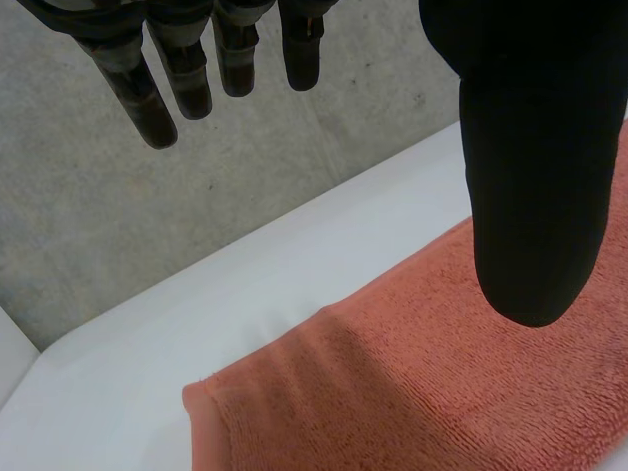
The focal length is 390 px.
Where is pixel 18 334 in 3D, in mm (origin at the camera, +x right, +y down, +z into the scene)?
(-441, 148, 581)

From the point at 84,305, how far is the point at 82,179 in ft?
0.663

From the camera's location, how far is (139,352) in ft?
1.440

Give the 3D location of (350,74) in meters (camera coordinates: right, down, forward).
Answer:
(0.064, -0.284, 0.692)

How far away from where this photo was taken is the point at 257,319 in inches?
15.30

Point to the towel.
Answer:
(445, 398)

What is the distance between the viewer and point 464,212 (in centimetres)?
40.3

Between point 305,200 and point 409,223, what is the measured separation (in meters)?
0.307

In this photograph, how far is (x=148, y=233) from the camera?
2.095 ft

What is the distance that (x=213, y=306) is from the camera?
1.521 ft

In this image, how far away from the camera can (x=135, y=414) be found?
0.329m

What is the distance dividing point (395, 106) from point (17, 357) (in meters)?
0.727

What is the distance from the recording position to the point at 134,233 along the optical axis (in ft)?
2.074

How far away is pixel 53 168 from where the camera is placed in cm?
57.8

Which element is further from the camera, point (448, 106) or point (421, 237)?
point (448, 106)

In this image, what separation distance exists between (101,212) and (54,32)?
0.257 metres

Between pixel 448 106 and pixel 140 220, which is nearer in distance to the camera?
pixel 140 220

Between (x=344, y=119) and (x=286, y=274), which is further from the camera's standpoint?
(x=344, y=119)
